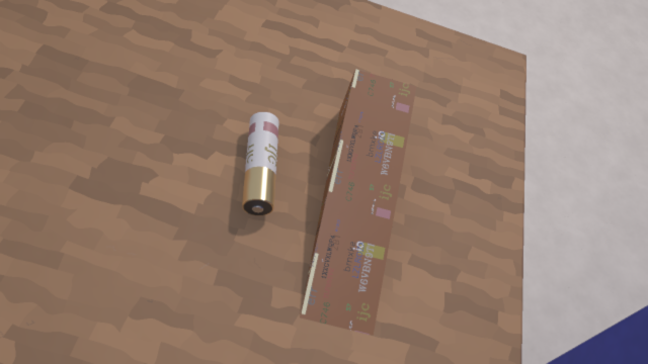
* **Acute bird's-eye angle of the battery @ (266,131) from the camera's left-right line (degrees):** 90
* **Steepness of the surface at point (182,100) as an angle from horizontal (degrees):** 0
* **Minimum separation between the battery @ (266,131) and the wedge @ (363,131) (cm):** 2.8
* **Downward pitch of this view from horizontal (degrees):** 53
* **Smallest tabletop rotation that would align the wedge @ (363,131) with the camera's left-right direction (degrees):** 81
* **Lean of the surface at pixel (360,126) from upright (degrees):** 75
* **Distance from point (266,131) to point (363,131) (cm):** 5.9
